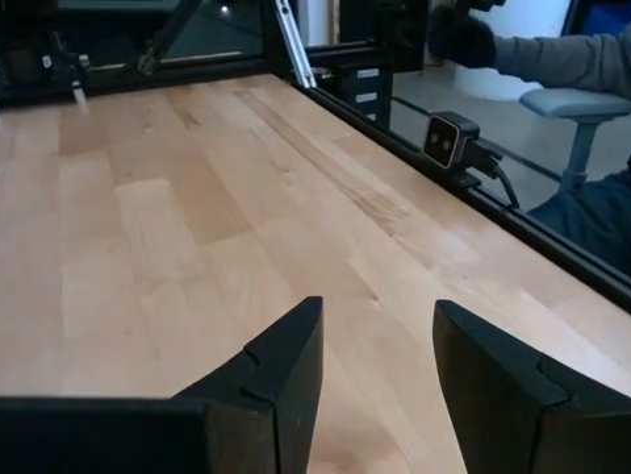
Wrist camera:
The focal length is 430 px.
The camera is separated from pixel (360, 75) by 74.1 cm.
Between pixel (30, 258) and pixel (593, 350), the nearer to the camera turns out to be pixel (593, 350).
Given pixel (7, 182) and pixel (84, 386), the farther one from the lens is pixel (7, 182).
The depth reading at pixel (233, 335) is 24.6 cm.
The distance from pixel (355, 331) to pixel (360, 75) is 60.0 cm.
